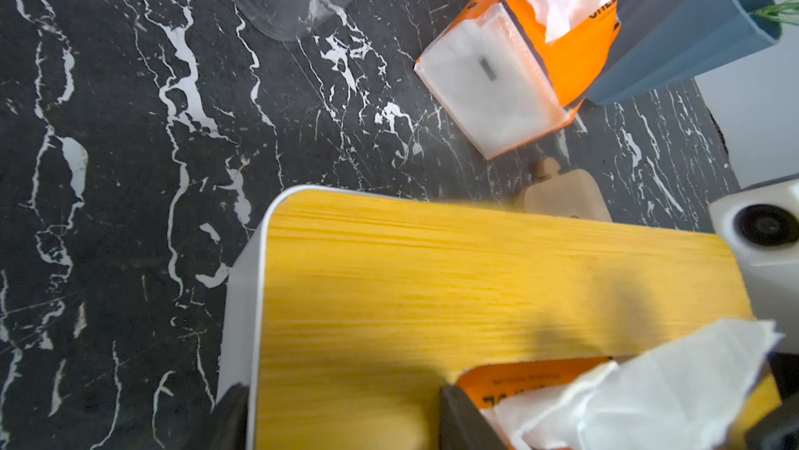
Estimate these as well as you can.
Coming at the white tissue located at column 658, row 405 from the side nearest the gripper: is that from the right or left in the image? left
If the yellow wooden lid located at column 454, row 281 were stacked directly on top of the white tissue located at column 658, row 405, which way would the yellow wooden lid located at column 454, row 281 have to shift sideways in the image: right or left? right
